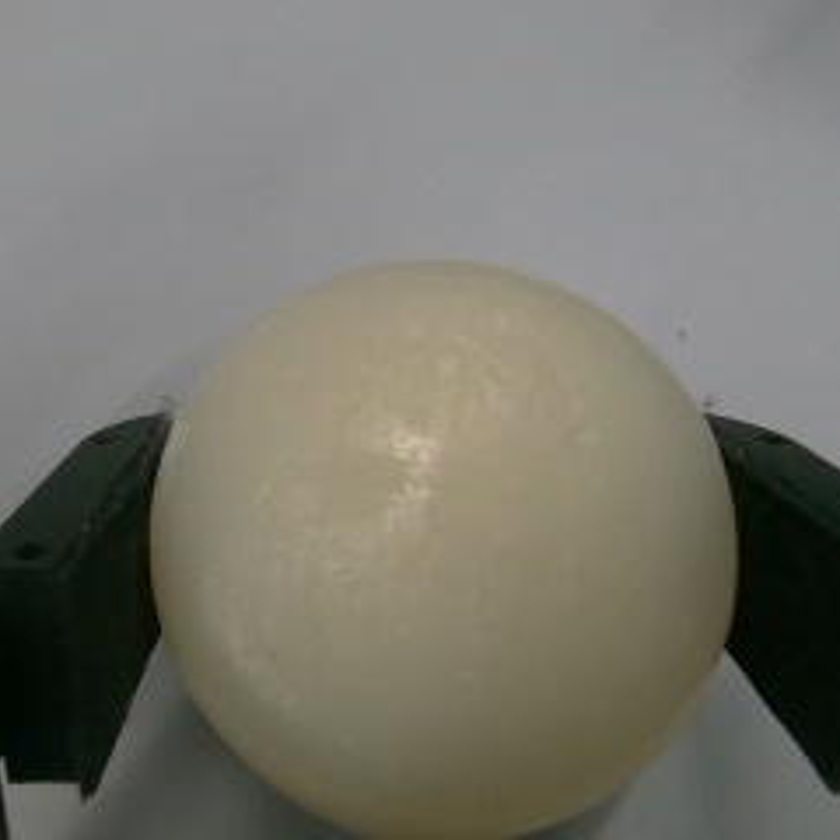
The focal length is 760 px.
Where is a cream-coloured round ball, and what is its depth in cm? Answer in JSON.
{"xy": [446, 551], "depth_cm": 7.0}
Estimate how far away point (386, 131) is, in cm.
14.7
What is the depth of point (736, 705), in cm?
10.4
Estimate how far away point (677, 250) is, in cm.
13.6
